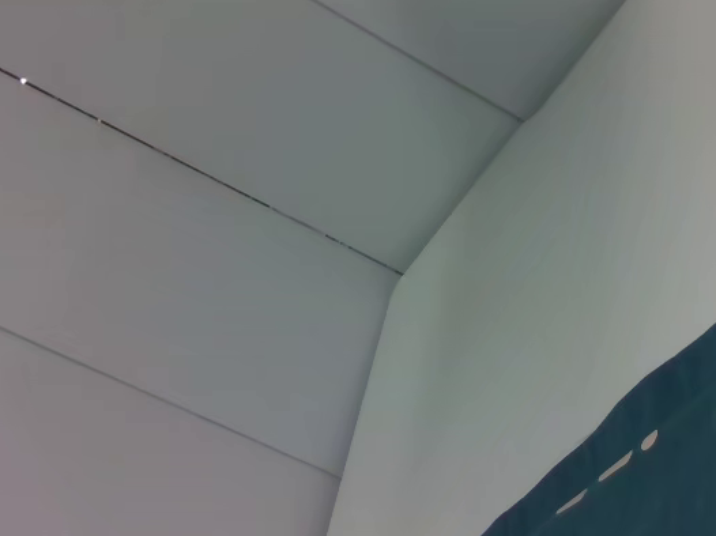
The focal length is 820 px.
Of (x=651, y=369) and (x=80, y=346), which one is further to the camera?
(x=80, y=346)

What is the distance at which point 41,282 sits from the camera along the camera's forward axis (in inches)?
43.43

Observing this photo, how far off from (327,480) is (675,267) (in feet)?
2.254

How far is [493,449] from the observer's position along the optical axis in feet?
2.267

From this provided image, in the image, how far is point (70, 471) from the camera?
0.998 meters

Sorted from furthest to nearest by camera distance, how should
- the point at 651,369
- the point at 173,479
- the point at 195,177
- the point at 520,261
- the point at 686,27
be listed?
the point at 195,177 → the point at 173,479 → the point at 520,261 → the point at 686,27 → the point at 651,369

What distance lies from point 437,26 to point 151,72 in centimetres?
41.0

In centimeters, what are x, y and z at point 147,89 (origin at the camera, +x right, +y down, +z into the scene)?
(-29.6, -25.3, 118.5)

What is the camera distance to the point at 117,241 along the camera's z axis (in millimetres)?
1175

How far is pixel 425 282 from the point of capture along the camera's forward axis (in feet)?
3.906

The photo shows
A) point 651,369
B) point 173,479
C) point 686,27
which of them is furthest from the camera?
point 173,479

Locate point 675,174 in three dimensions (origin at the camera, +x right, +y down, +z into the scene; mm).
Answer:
(240, -70, 615)

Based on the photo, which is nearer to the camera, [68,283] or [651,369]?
[651,369]

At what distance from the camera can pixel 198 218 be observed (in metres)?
1.248

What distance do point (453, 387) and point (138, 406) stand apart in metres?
0.437

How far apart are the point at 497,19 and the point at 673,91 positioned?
0.361 m

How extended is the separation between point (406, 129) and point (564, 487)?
69.0 centimetres

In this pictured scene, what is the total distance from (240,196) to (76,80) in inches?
11.12

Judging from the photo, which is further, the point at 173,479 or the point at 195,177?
the point at 195,177

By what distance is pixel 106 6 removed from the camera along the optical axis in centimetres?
110.6

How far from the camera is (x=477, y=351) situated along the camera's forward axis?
84.4 cm

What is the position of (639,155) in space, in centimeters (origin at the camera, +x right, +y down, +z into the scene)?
(24.0, -9.6, 69.7)

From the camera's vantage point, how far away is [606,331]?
1.966ft
